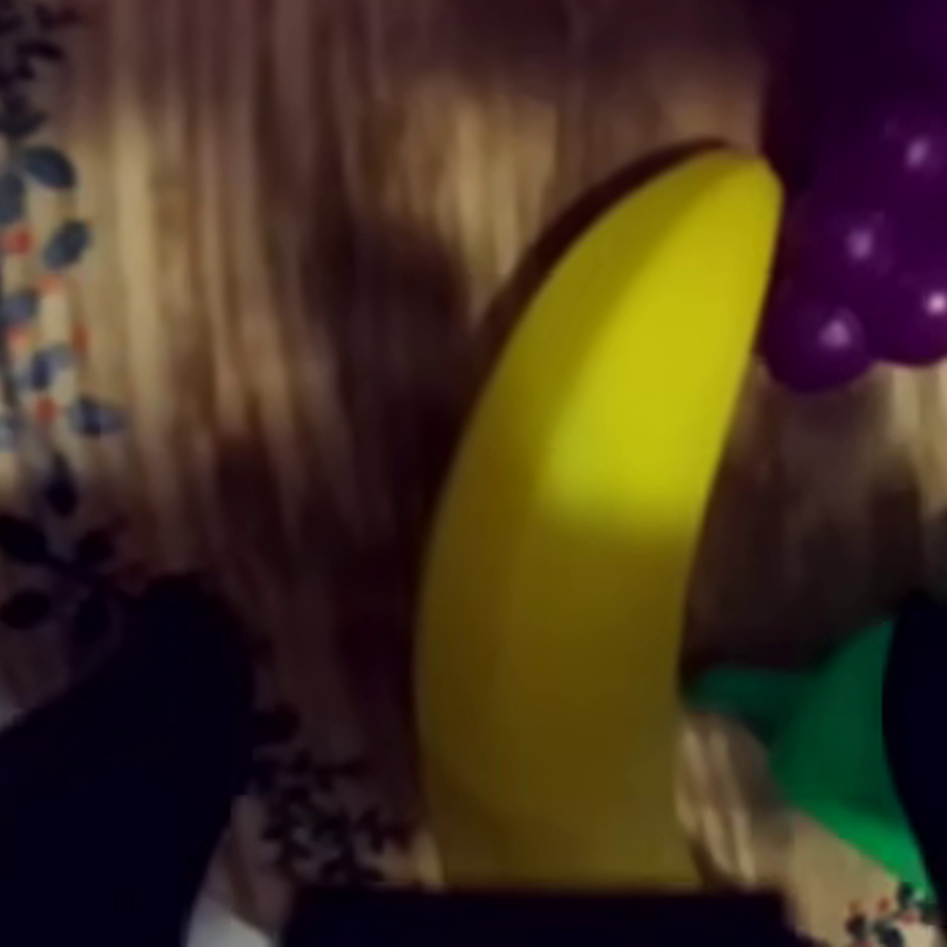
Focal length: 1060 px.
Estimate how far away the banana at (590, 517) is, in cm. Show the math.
Real size ≈ 3.0 cm
Endpoints: (442, 501), (698, 530)
Size in the image = √((698 − 442)² + (530 − 501)²) = 258 px
Distance from the camera = focal length × real size ÷ size in the image = 1060 × 3.0 ÷ 258 = 12.3 cm
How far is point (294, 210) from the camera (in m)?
0.130
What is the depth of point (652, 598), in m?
0.119
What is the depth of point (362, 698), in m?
0.142
